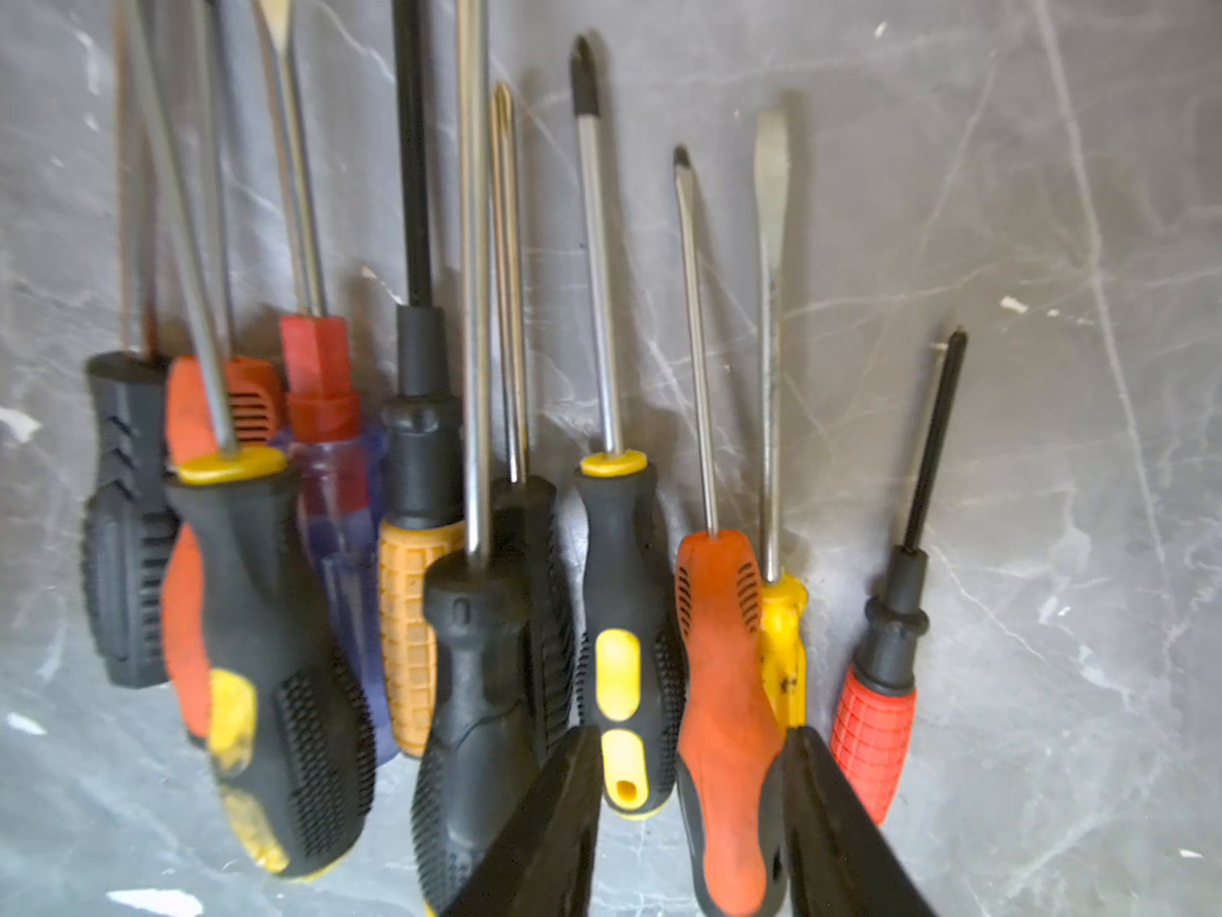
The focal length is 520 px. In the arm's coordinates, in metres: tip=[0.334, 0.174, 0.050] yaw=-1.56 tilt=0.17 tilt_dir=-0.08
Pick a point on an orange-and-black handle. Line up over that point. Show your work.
Orange-and-black handle: at (728, 714)
Spot straight below the gripper: (680, 660)
Gap right in the image ≈ 0.010 m
Gap up in the image ≈ -0.009 m
Image right, in the arm's axes = (cos(yaw), sin(yaw)) = (cos(-1.56), sin(-1.56)) = (0.011, -1.000)
Image up, in the arm's axes = (-sin(yaw), cos(yaw)) = (1.000, 0.011)
Move = gap right · image right + gap up · image up = 0.010 · (0.011, -1.000) + (-0.009) · (1.000, 0.011) = (-0.009, -0.010) m
Goal = tip + move = (0.334, 0.174) + (-0.009, -0.010) = (0.325, 0.164) m
Distance to move = √((-0.009)² + (-0.010)²) = 0.013 m
Lined up already (within 0.02 m)? 0.013 < 0.02, so yes
